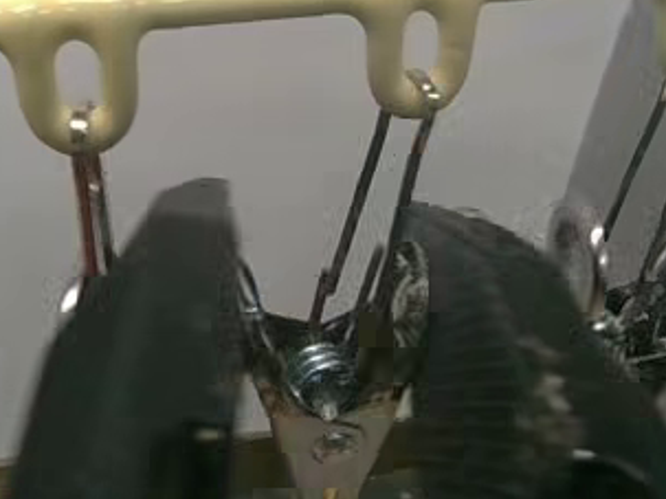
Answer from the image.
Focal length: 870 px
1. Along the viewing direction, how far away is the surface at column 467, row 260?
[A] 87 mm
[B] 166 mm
A
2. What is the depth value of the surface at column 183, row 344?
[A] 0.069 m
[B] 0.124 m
A
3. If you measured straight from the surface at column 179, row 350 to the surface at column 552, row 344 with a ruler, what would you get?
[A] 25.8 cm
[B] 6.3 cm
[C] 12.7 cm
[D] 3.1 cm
D
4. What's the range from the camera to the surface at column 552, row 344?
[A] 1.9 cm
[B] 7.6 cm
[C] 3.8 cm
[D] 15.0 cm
B
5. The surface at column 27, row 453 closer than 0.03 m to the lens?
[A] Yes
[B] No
B
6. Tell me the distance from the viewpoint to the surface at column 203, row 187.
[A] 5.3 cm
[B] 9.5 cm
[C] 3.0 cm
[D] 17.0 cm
B
